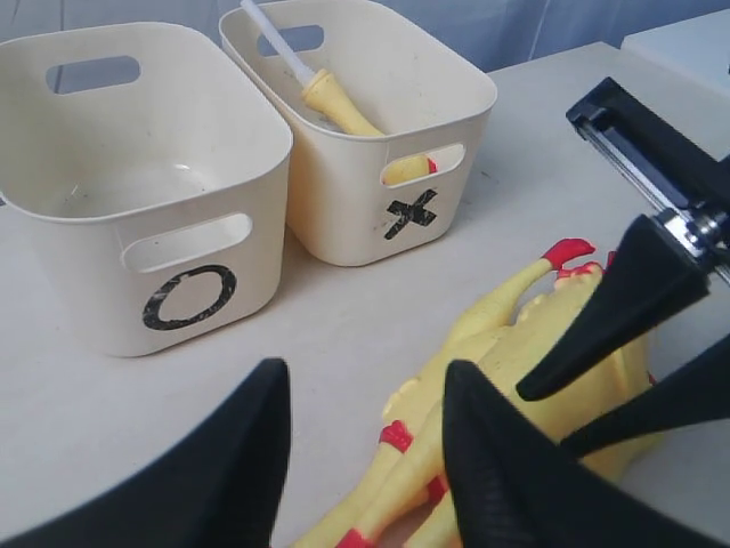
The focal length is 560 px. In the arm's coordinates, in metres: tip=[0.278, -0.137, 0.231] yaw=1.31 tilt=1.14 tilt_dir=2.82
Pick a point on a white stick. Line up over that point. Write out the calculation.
White stick: pixel (337, 104)
Spot straight below the gripper: below the image
Error right in the image ~ -0.005 m
Error up in the image ~ 0.404 m
Image right, in the arm's axes = (cos(yaw), sin(yaw)) = (cos(1.31), sin(1.31)) = (0.258, 0.966)
Image up, in the arm's axes = (-sin(yaw), cos(yaw)) = (-0.966, 0.258)
Move = error right * image right + error up * image up = -0.005 * (0.258, 0.966) + 0.404 * (-0.966, 0.258) = (-0.392, 0.099) m
Target = tip + move = (0.278, -0.137) + (-0.392, 0.099) = (-0.114, -0.038) m
Distance to move = sqrt((-0.392)**2 + 0.099**2) = 0.404 m
Lined up before moving (within 0.02 m)? 0.404 >= 0.02, so no
